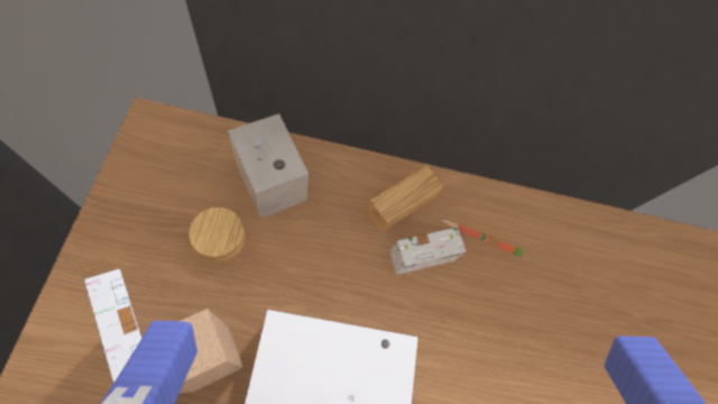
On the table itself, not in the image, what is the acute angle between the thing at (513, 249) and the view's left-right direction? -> About 22°.
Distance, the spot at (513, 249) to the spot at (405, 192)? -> About 6 inches.
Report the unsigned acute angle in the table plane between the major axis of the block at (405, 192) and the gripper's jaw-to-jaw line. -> About 38°.
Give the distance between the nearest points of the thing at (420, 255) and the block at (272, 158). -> About 5 inches.
